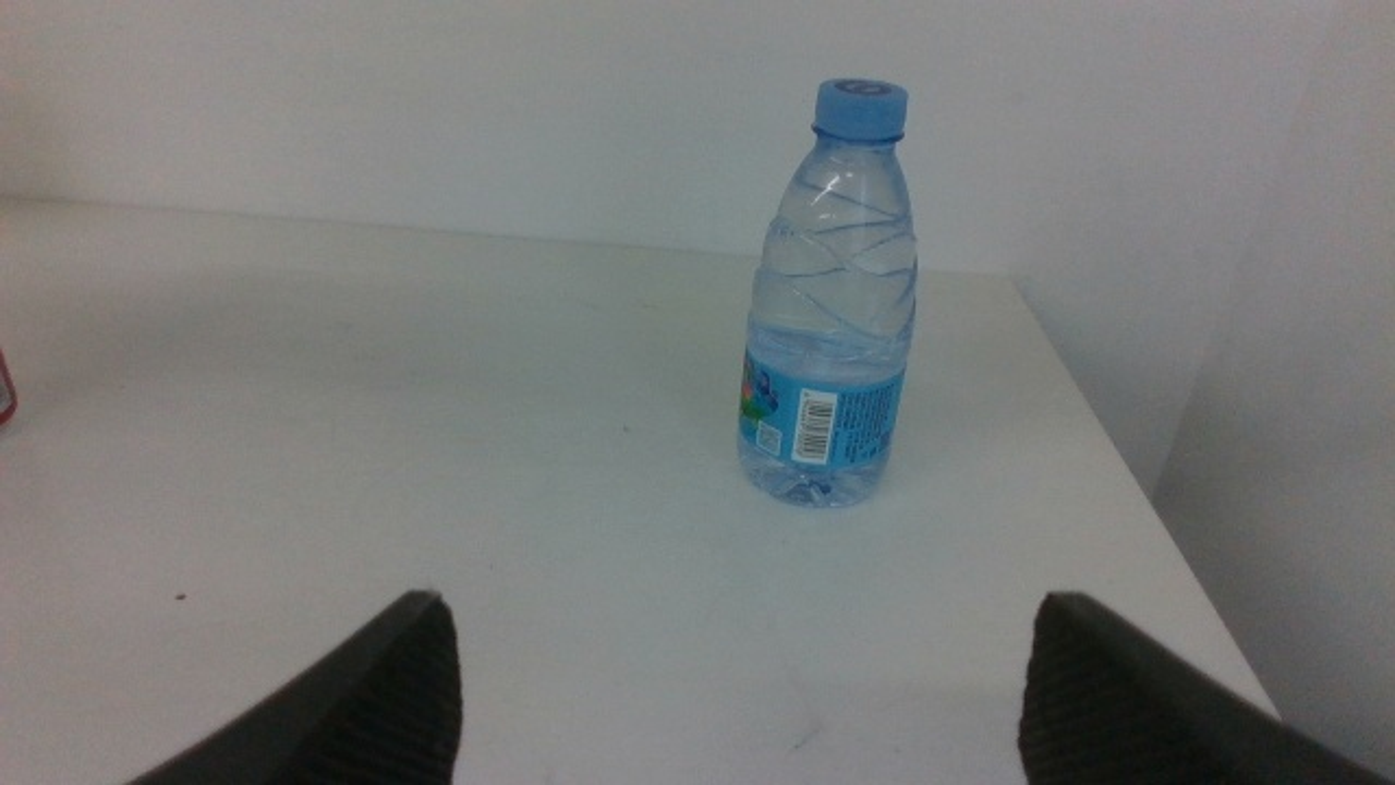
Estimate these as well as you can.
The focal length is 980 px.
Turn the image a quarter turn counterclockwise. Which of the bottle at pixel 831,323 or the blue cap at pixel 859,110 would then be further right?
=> the bottle
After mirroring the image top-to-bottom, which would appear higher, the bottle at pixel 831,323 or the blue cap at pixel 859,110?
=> the bottle
